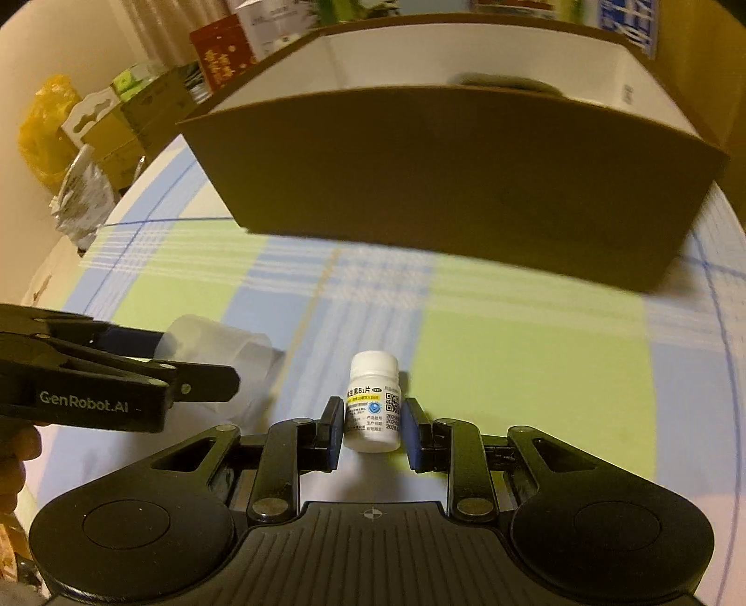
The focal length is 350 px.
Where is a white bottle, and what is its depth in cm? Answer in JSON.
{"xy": [374, 394], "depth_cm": 13.7}
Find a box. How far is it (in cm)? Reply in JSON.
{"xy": [348, 135], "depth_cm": 17.1}
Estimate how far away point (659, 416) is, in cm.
14.2
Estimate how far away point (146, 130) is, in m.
0.872
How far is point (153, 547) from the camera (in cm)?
3.9
